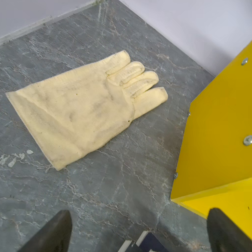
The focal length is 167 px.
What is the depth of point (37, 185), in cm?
20.6
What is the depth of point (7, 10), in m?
0.31
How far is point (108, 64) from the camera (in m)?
0.32
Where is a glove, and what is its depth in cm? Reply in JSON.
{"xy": [83, 107], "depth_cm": 26.7}
